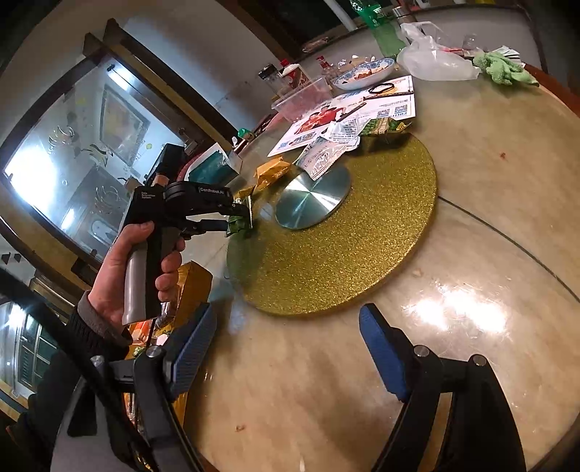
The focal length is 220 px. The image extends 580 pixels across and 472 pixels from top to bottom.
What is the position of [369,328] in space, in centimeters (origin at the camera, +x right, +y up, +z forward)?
(3.9, -3.9, 9.5)

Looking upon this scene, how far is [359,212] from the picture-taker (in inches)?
8.82

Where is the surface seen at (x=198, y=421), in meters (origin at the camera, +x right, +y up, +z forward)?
(-0.118, -0.235, 0.212)

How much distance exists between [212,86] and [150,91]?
550 mm

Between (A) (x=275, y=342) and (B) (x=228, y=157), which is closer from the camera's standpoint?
(A) (x=275, y=342)

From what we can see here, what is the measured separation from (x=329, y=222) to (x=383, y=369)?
0.606 feet

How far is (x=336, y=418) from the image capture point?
13.9 cm

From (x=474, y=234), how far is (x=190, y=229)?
33.6 centimetres

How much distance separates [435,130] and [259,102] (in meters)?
1.698

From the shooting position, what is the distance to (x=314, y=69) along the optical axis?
1.149 m

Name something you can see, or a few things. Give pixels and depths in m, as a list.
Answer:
- green packet (239, 225): 0.330 m

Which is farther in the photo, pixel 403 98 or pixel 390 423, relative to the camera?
pixel 403 98

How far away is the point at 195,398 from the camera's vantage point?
9.44 inches

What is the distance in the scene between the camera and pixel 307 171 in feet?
0.983

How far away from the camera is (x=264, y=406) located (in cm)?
18.2

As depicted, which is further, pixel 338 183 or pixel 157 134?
pixel 157 134

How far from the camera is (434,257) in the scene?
6.43 inches

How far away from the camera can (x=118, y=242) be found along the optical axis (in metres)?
0.171
